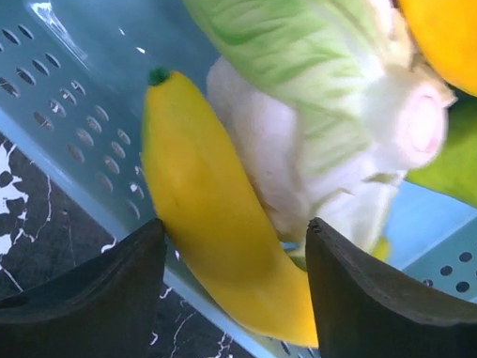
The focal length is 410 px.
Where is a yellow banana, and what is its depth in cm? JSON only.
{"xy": [209, 210], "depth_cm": 13.1}
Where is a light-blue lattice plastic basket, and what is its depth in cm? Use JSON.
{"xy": [43, 22], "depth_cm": 18.1}
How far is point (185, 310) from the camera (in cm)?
26.6
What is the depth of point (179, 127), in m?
0.126
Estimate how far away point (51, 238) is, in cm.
23.0
